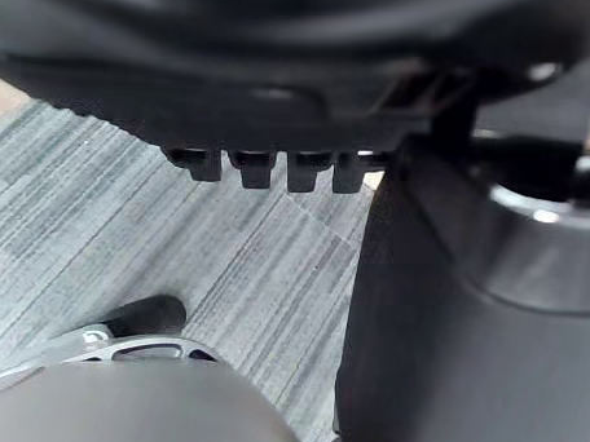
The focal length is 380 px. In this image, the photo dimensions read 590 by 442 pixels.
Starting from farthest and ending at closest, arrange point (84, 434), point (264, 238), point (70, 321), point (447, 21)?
point (264, 238)
point (70, 321)
point (84, 434)
point (447, 21)

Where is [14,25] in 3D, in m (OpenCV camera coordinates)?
(-0.037, -0.026, 0.050)

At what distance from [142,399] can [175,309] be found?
504 millimetres

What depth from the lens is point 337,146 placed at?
6.5cm

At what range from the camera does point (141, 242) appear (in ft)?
1.878

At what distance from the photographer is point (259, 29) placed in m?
0.042

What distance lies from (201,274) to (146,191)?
0.154m

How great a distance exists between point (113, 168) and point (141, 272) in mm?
166

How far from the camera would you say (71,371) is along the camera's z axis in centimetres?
9.5

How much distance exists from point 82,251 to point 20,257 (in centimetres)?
7.7

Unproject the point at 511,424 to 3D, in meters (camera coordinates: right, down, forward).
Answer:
(0.024, 0.023, 0.044)

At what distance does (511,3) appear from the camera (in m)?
0.039

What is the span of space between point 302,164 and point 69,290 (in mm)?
537

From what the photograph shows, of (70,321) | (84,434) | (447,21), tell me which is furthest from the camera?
(70,321)

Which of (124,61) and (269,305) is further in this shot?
(269,305)

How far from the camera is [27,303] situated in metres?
0.513

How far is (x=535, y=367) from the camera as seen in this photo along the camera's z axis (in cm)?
4.1

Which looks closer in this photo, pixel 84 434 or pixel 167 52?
pixel 167 52

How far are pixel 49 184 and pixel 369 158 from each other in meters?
0.587

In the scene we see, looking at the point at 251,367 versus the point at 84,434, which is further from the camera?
the point at 251,367

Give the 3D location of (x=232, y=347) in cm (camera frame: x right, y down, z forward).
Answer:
(-9.5, 19.0, 57.6)

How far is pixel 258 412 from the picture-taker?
87 millimetres

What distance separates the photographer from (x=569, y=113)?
0.046 metres
